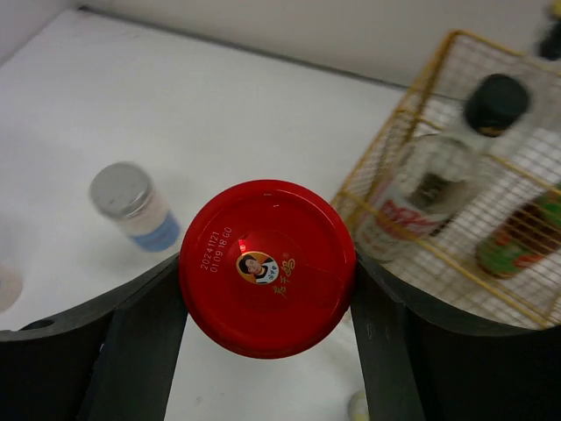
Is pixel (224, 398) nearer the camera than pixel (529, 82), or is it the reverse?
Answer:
Pixel (529, 82)
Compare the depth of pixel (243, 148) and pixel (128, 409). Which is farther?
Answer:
Pixel (243, 148)
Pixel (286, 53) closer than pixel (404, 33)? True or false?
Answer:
False
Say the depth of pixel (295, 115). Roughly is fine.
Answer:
0.56 m
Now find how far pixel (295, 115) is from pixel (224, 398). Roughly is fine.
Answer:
0.41 m
